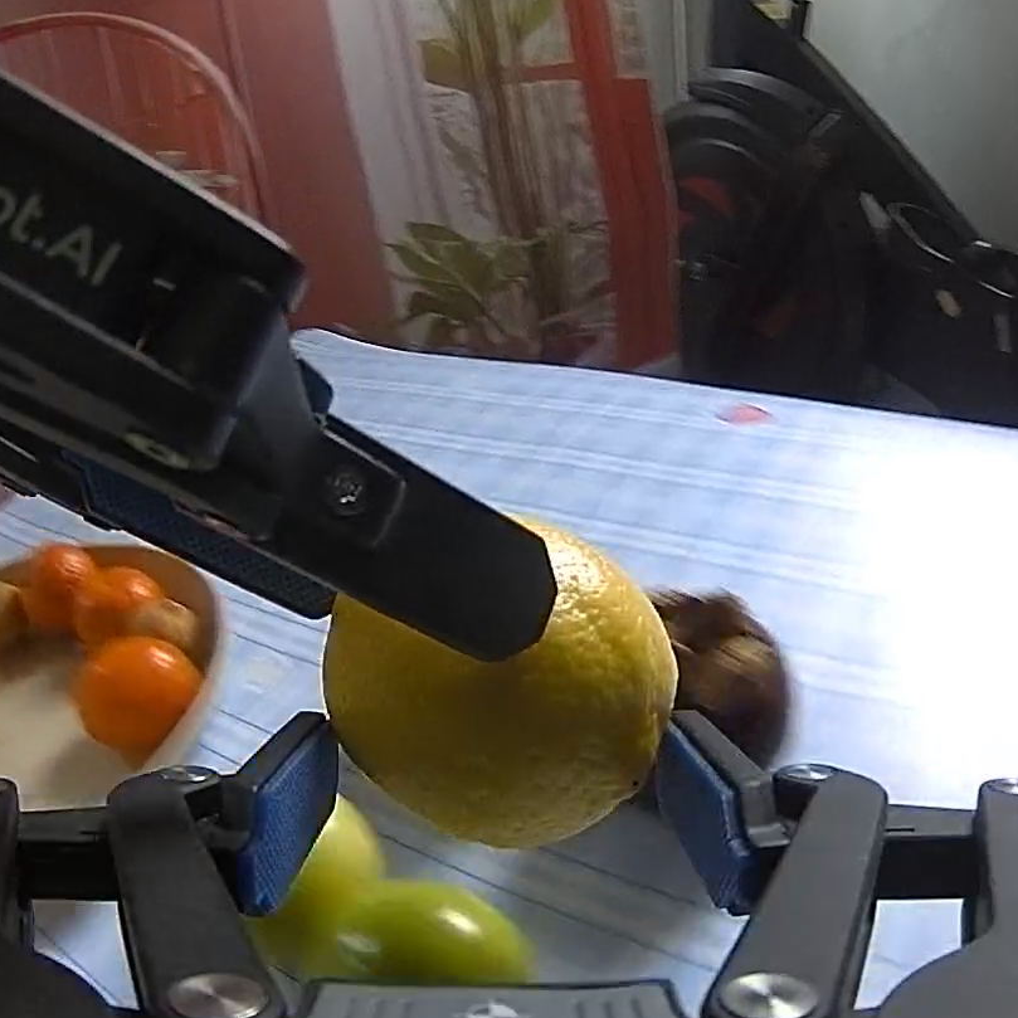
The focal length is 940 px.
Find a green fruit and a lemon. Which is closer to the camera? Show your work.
Green fruit: at (404, 930), depth ≈ 17.6 cm
Lemon: at (509, 754), depth ≈ 12.2 cm
Compare the depths: 12.2 < 17.6
Answer: lemon
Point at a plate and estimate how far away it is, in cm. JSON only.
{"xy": [5, 720], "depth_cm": 32.1}
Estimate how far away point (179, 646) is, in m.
0.320
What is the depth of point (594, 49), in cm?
103.5
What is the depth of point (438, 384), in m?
0.547
